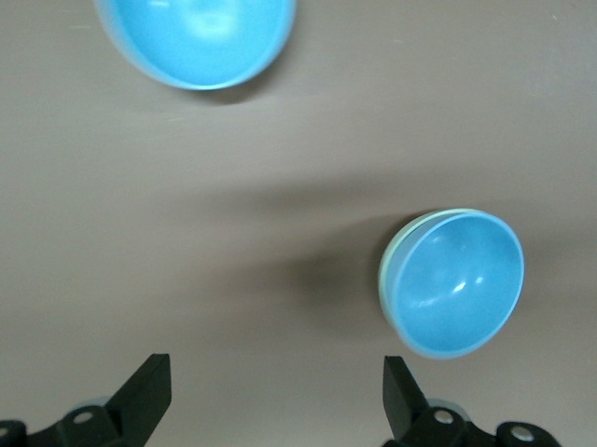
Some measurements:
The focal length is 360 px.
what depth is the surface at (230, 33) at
~30.8 cm
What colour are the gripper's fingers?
Black
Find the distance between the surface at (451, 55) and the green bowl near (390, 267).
~20.6 cm
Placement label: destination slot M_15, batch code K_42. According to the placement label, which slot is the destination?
M_15
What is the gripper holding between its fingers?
Nothing
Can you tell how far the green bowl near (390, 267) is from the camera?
~32.9 cm
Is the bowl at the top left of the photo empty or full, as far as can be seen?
The visible part of the bowl is empty.
